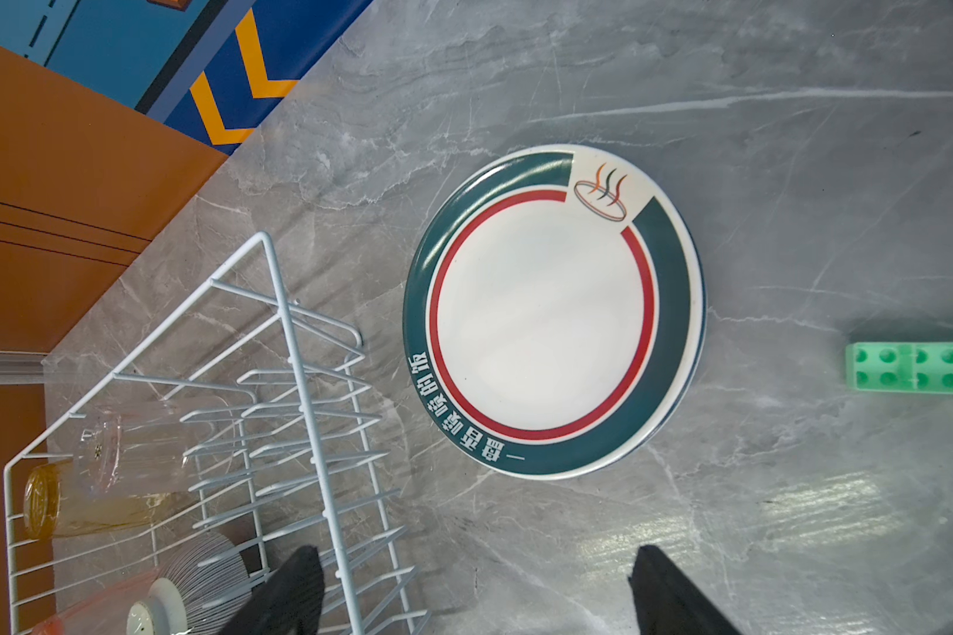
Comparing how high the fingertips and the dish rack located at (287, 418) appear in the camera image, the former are lower.
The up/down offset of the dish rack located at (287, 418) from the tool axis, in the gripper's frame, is 0.146 meters down.
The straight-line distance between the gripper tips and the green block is 0.214 meters.
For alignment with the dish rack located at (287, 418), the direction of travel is left.
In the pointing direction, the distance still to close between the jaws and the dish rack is 0.246 meters.
